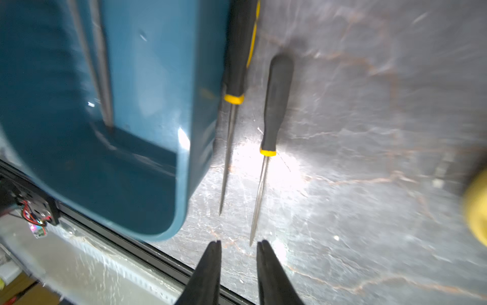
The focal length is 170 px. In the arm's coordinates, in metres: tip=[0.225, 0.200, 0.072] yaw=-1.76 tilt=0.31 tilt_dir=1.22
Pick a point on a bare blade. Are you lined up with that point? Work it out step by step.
Bare blade: at (257, 207)
Going straight down, the gripper lands at: (261, 183)
Offset right in the picture: about -0.003 m
Offset up in the picture: about -0.026 m
Picture right, in the arm's axes = (cos(yaw), sin(yaw)) = (cos(-1.76), sin(-1.76)) = (-0.188, -0.982)
Picture up, in the arm's axes = (-sin(yaw), cos(yaw)) = (0.982, -0.188)
Move = offset right * picture right + offset up * picture up = -0.003 * (-0.188, -0.982) + (-0.026) * (0.982, -0.188) = (-0.025, 0.008) m
New position = tip + move = (0.225, 0.200) + (-0.025, 0.008) = (0.200, 0.208) m
Length of the move = sqrt((-0.025)^2 + 0.008^2) = 0.026 m
Lined up (within 0.02 m)? 0.026 >= 0.02, so no
